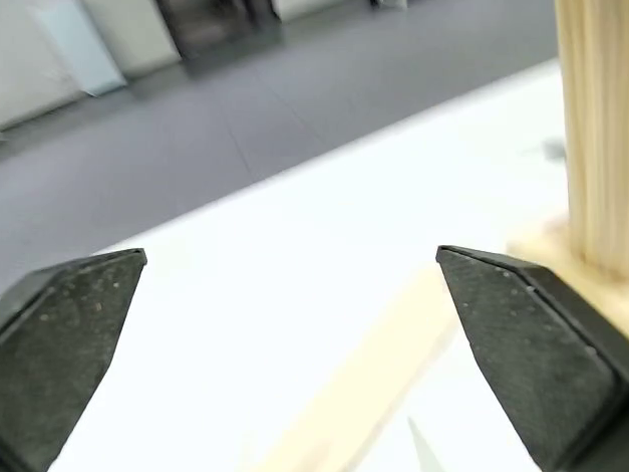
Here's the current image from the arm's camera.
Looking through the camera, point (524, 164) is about 29 centimetres away.
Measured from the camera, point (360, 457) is 16 centimetres away.
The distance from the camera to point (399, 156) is 36 centimetres.
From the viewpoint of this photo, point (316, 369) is 21 centimetres away.
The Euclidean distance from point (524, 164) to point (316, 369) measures 27 centimetres.
